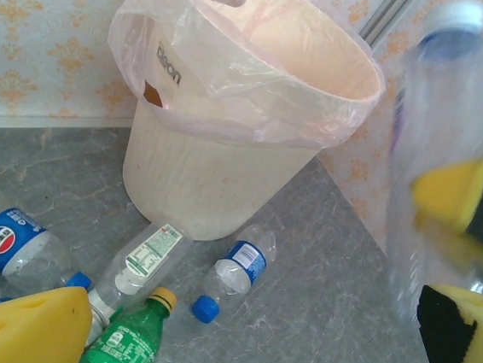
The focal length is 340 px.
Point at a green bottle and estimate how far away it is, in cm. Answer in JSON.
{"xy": [125, 341], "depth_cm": 31.6}
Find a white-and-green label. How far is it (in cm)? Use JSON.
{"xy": [145, 260], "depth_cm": 37.7}
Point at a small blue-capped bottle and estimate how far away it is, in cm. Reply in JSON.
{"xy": [231, 277], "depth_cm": 42.8}
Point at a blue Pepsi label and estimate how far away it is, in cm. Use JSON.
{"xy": [16, 246], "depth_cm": 32.7}
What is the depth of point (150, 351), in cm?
32.6
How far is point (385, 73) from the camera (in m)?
0.72
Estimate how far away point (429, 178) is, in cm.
16.1
